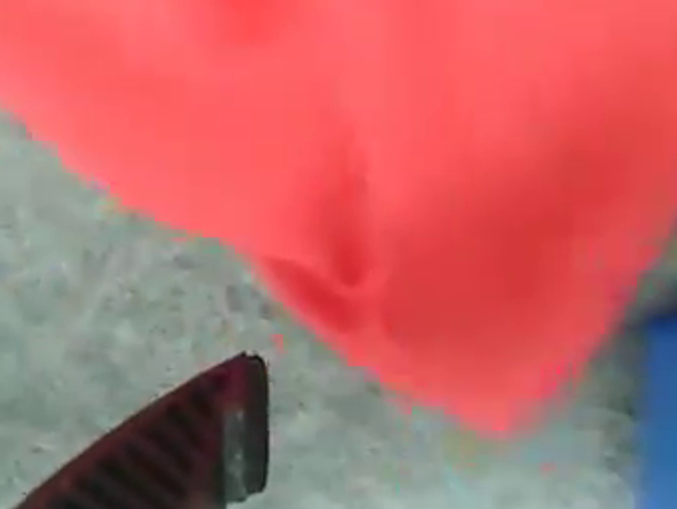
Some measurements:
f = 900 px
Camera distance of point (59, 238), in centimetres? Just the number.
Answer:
18.3
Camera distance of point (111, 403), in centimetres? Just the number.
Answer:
20.6
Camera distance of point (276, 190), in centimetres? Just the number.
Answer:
16.7
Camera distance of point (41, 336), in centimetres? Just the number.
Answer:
19.8
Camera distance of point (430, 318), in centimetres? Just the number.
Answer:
17.4
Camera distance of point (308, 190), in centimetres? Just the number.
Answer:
16.6
